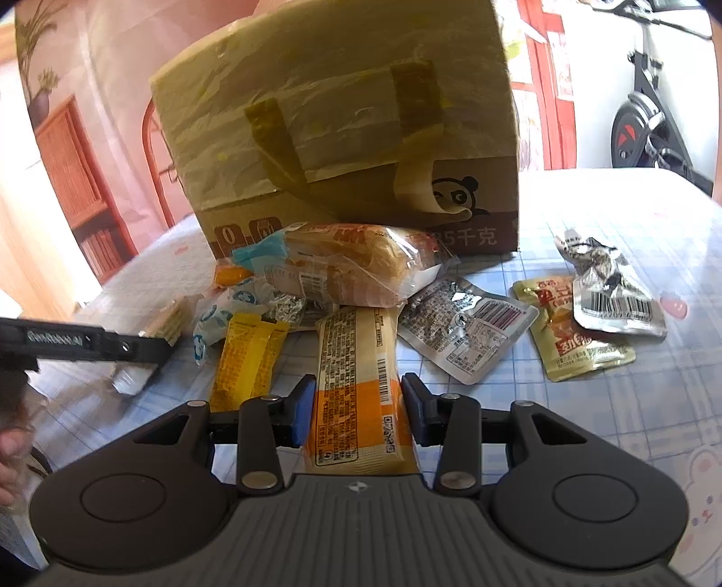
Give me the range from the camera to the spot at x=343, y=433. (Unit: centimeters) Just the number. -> 10.9
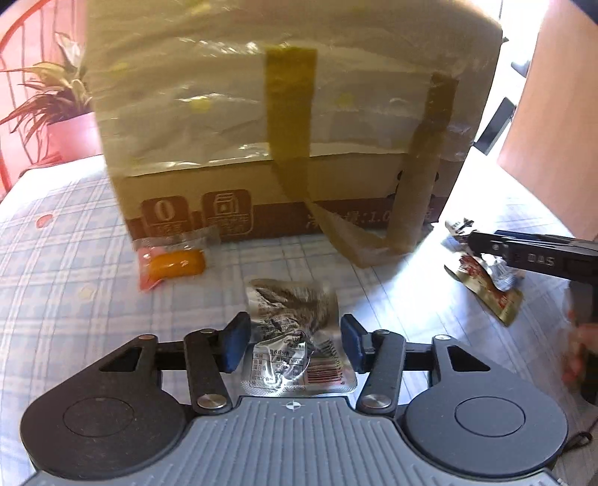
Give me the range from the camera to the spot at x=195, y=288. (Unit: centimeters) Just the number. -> 18.6
